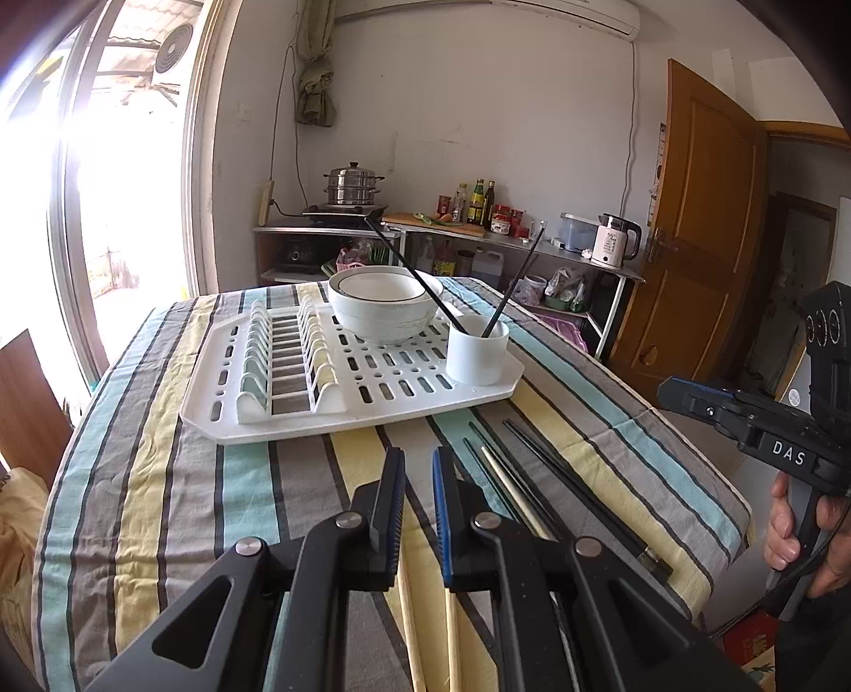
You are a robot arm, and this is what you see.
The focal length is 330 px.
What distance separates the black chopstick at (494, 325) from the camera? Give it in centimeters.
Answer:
38.5 cm.
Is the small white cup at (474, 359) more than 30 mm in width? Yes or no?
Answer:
Yes.
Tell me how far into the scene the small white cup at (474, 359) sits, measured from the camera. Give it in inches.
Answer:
13.9 in.
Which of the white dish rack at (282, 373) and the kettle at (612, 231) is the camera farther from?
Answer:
The kettle.
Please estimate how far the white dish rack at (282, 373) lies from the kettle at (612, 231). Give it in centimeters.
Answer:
139.2 cm.
